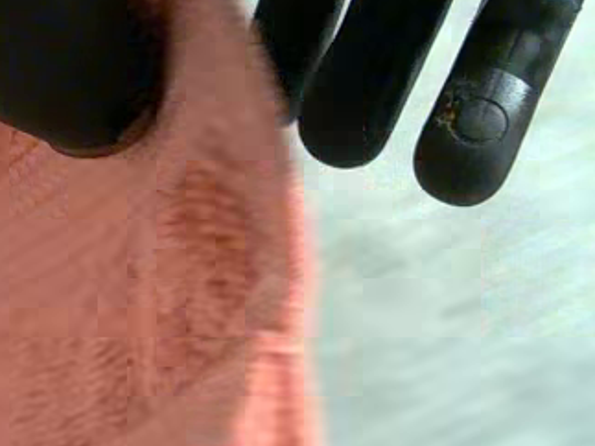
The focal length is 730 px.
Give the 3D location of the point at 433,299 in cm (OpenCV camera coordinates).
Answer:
(9.9, 5.5, 54.6)

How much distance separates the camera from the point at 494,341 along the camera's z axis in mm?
559

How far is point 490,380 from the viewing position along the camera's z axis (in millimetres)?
549

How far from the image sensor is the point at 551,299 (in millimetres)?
567

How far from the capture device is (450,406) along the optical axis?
542 mm

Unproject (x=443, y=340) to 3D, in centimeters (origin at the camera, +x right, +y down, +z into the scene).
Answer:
(10.5, 8.5, 54.8)

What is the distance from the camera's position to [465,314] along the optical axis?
55.8 centimetres

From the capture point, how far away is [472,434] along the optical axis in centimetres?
53.5

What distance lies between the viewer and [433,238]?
1.824 ft

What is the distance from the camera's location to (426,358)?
0.538 m

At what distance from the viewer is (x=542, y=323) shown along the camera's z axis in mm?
564

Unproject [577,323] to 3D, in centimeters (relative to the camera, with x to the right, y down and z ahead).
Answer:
(20.9, 7.4, 56.6)
